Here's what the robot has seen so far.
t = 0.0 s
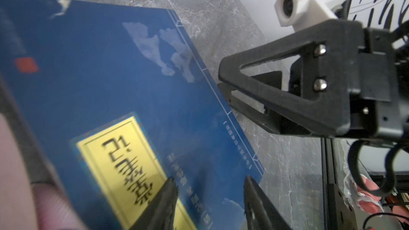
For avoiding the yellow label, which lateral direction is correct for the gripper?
Right
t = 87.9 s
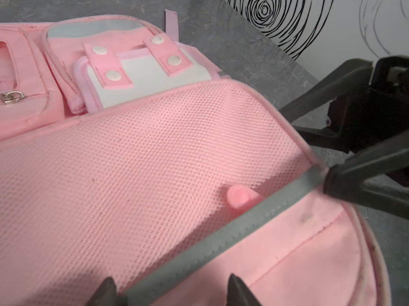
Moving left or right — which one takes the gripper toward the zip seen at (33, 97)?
Left
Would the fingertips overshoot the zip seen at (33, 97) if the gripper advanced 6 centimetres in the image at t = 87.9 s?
No
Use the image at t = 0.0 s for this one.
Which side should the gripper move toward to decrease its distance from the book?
Left
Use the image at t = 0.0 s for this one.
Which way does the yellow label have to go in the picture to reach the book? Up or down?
Up
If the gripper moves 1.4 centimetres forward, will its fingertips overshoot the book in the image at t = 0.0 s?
No
